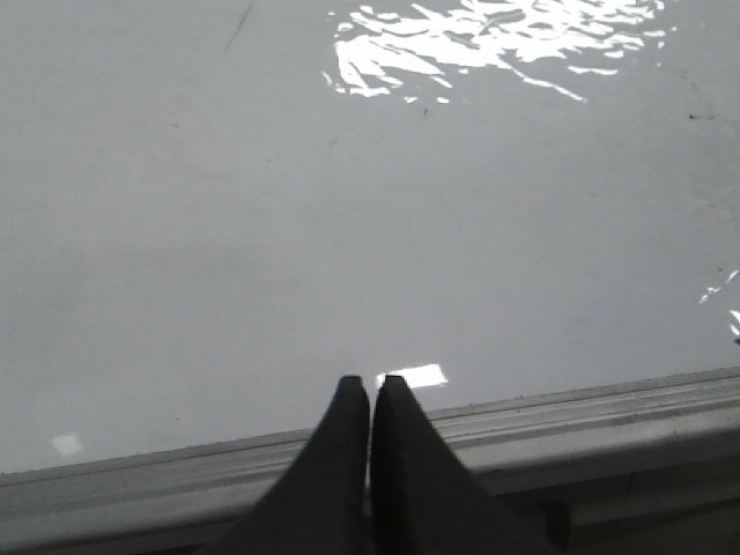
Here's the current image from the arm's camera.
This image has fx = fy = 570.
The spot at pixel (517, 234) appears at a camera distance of 17.3 cm.
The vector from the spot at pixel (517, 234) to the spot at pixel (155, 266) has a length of 10.5 cm.
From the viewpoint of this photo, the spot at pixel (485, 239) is 17.1 cm away.
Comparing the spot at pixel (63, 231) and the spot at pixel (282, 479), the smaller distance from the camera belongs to the spot at pixel (282, 479).
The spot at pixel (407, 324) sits 16.2 cm from the camera.
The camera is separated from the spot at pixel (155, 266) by 15.8 cm.
